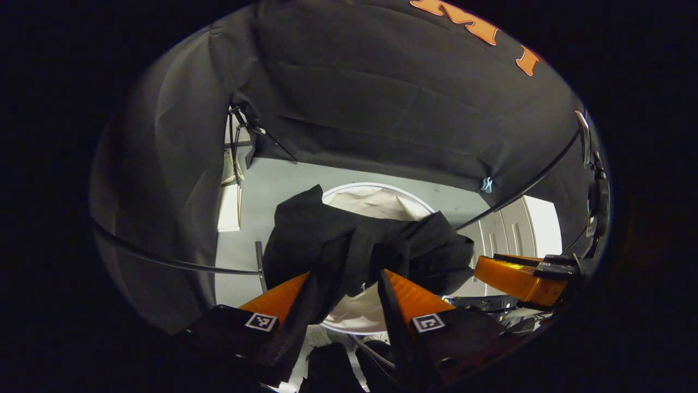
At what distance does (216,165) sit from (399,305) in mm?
784

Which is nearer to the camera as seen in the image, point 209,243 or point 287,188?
point 209,243

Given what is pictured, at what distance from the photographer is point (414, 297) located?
0.096m

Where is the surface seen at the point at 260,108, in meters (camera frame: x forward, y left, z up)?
(0.569, 0.363, 0.430)

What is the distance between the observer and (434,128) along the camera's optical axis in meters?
0.629

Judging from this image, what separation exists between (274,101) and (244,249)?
73.0cm

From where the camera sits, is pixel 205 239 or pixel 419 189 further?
pixel 419 189

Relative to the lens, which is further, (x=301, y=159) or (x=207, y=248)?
(x=301, y=159)

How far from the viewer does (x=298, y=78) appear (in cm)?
46.2

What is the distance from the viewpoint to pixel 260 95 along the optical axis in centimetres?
50.7

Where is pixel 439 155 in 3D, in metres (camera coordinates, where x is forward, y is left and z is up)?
(0.794, -0.479, 0.260)

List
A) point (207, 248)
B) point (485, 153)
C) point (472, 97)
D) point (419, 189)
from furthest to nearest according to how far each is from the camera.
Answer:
point (419, 189)
point (485, 153)
point (207, 248)
point (472, 97)

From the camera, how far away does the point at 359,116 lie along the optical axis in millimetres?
622

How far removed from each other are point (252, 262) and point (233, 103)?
30.00 inches

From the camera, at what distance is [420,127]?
640 mm

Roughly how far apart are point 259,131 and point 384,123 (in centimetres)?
55.0

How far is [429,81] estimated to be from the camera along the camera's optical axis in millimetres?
416

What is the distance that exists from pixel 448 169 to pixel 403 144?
378 millimetres

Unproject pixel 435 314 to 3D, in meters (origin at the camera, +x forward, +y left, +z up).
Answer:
(0.066, -0.048, -0.072)

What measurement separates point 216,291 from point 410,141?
3.894ft

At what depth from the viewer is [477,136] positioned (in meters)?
0.612

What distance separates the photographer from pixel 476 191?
3.686ft

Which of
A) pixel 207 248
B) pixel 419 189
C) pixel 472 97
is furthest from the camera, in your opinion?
pixel 419 189
